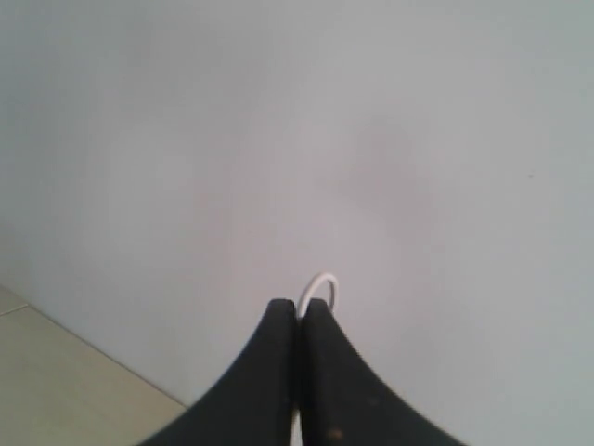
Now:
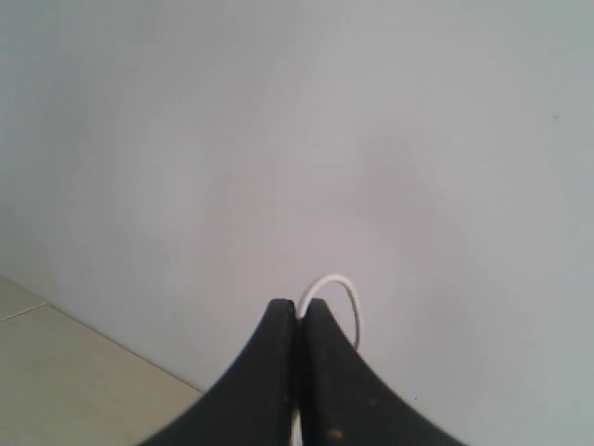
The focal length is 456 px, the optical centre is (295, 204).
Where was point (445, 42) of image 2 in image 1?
[428, 95]
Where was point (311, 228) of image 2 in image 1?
[292, 257]
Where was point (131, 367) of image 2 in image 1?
[110, 375]
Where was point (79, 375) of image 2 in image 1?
[58, 382]
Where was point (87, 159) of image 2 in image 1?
[73, 169]
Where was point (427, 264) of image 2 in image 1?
[402, 303]
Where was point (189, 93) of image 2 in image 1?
[177, 115]
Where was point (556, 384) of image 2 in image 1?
[516, 425]
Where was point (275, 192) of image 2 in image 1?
[258, 220]
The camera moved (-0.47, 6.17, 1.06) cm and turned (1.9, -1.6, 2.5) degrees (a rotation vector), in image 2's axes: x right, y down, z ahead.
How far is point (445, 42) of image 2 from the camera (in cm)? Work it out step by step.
Same point in image 1: (428, 95)
Lens distortion: small
Without the rotation = (428, 95) rotated by (-1.9, 1.6, -2.5) degrees = (436, 104)
Shift in y = 104 − 42 = 62 px
Pixels from centre = 104 − 204 = -100 px
Depth = (focal length × move down − pixels from centre × move ahead) / shift = (456 × 6.17 − (-100) × 1.06) / 62 = (2813.52 − (-106)) / 62 = 2919.52 / 62 = 47.1 cm
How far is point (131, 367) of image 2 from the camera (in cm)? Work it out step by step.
Same point in image 1: (110, 375)
Lens distortion: small
Without the rotation = (110, 375) rotated by (-1.9, 1.6, -2.5) degrees = (130, 398)
Shift in y = 398 − 367 = 31 px
Pixels from centre = 398 − 204 = 194 px
Depth = (focal length × move down − pixels from centre × move ahead) / shift = (456 × 6.17 − 194 × 1.06) / 31 = (2813.52 − 205.64) / 31 = 2607.88 / 31 = 84.1 cm
